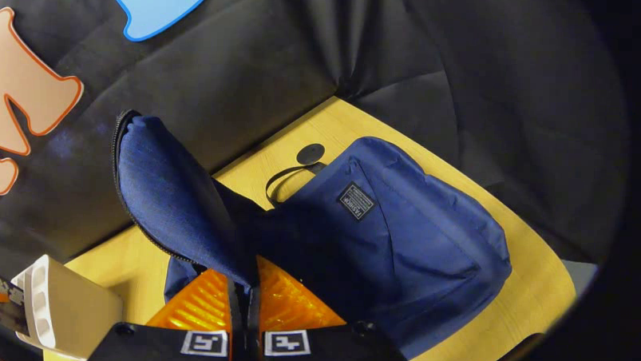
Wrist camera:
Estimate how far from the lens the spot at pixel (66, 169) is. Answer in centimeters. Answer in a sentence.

Its depth is about 31.2cm.

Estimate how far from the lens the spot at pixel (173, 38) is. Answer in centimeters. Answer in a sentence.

Its depth is about 29.7cm.

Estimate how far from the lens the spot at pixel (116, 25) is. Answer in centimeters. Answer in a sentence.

Its depth is about 22.9cm.

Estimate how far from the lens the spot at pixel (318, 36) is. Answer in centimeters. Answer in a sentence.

Its depth is about 42.7cm.

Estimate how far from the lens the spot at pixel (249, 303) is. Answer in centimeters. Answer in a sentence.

Its depth is about 9.3cm.

